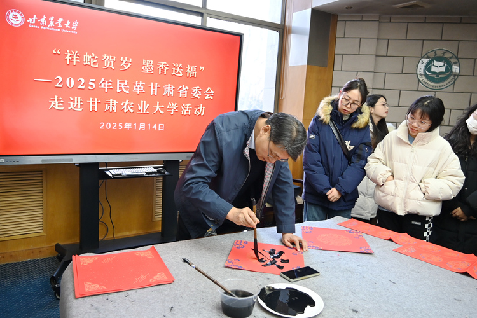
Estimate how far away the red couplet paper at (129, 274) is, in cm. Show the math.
Opposite edges: (73, 278), (167, 266)
True size ≈ 30.6 cm
Apparent size = √((167 − 73)² + (278 − 266)²) = 95 px
Focal length ≈ 350 px
Distance = focal length × true size / apparent size = 350 × 30.6 / 95 = 112.7 cm
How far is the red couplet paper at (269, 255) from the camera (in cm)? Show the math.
Opposite edges: (229, 253), (304, 264)
True size ≈ 29.3 cm
Apparent size = √((304 − 229)² + (264 − 253)²) = 76 px
Distance = focal length × true size / apparent size = 350 × 29.3 / 76 = 134.9 cm
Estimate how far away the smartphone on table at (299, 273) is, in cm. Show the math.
Opposite edges: (280, 275), (319, 273)
True size ≈ 13.7 cm
Apparent size = √((319 − 280)² + (275 − 273)²) = 39 px
Distance = focal length × true size / apparent size = 350 × 13.7 / 39 = 122.9 cm
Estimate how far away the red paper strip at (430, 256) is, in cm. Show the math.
Opposite edges: (401, 246), (470, 265)
True size ≈ 29.7 cm
Apparent size = √((470 − 401)² + (265 − 246)²) = 72 px
Distance = focal length × true size / apparent size = 350 × 29.7 / 72 = 144.4 cm
